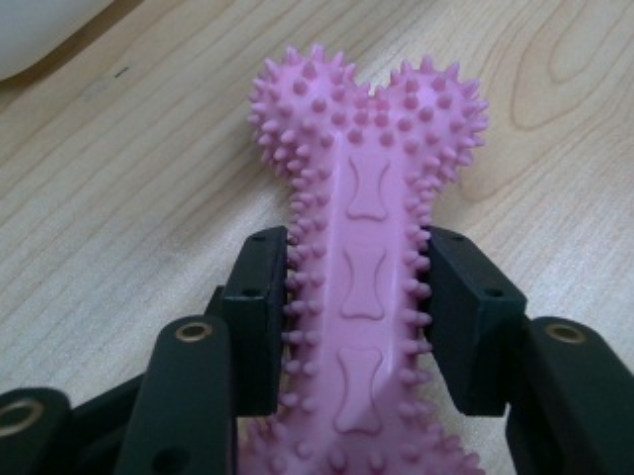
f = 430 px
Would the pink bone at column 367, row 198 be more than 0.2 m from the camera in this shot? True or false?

False

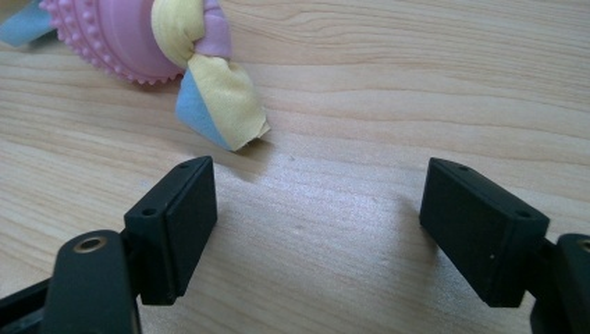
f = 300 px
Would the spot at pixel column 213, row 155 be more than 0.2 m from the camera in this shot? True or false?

False

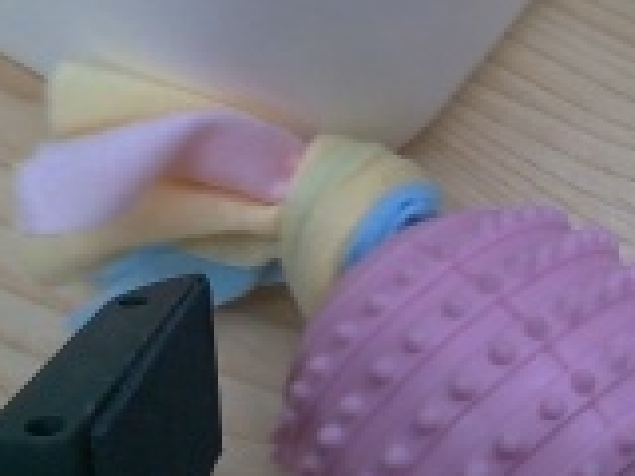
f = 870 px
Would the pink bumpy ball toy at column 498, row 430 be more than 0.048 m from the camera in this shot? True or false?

True

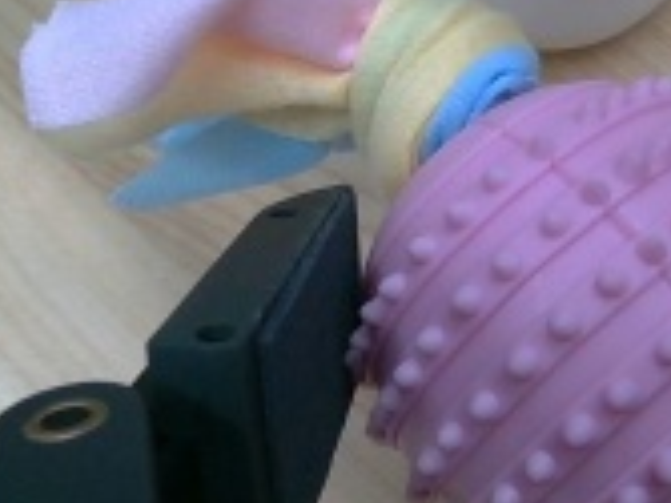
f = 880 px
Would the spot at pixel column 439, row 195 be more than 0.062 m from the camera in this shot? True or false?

True

